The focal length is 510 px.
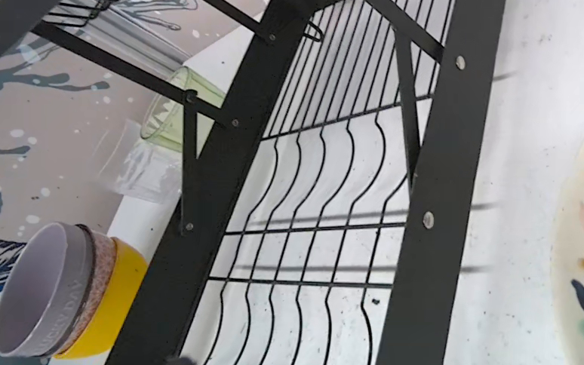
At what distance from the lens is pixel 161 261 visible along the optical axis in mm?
492

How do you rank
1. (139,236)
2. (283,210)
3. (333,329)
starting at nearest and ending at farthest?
(333,329) → (283,210) → (139,236)

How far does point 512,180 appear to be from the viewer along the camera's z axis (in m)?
0.297

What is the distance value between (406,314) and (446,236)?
47mm

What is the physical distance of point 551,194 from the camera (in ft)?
0.888

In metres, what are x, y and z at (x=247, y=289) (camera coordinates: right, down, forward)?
(-0.028, 0.078, 0.458)

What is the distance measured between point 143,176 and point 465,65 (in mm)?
493

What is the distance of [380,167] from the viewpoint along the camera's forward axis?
0.383m

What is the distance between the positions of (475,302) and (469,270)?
0.018m

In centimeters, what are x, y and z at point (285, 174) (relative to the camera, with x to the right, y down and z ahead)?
(-0.1, -0.8, 48.6)

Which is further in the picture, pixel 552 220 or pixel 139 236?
pixel 139 236

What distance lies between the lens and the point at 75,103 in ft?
3.101

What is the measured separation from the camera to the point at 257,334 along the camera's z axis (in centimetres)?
43.5

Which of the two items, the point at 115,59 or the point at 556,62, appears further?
the point at 115,59

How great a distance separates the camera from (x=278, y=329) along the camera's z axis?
0.420 metres

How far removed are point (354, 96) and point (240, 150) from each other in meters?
0.133

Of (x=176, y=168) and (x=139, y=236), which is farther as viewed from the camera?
(x=139, y=236)

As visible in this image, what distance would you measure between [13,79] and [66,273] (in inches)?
17.63

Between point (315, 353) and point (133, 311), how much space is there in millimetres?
167

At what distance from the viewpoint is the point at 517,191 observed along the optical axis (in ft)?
0.953

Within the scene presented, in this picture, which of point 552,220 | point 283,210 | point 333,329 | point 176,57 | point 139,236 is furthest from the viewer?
point 176,57

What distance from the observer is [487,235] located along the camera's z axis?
299 mm

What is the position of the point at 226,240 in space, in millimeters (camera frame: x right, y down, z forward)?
(-50, 46, 517)
